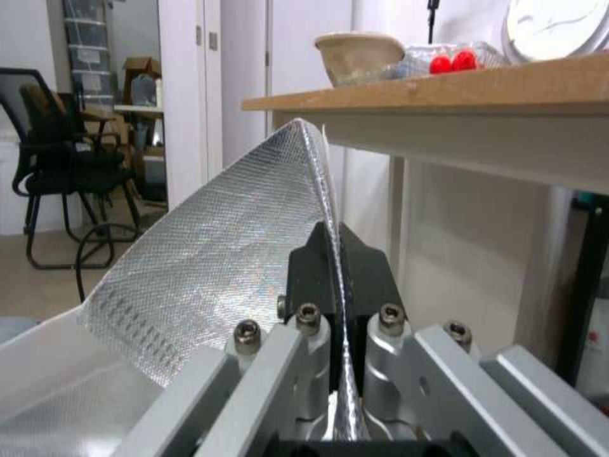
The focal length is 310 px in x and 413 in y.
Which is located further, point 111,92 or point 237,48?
point 111,92

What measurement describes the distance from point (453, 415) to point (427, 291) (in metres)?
1.184

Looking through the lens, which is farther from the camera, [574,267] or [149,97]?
[149,97]

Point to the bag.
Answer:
(209,266)

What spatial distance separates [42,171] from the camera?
149.2 cm

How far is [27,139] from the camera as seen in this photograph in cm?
142.6

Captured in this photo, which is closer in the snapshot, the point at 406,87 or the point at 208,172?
the point at 406,87

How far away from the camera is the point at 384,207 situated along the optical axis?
1334 mm

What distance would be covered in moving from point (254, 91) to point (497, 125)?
3.725 ft

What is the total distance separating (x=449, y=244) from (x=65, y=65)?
121.47 inches

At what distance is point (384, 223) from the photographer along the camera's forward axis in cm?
134.3

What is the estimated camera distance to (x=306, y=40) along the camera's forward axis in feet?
4.458

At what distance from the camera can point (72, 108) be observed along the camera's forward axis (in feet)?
6.721

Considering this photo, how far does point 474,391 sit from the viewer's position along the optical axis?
65mm

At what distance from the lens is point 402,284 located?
1267 millimetres

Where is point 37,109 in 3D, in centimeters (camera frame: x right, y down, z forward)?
(-139.4, -46.5, 157.6)

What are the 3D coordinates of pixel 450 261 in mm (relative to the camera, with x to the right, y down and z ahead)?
(494, 83, 1067)

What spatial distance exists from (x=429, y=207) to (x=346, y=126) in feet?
2.304
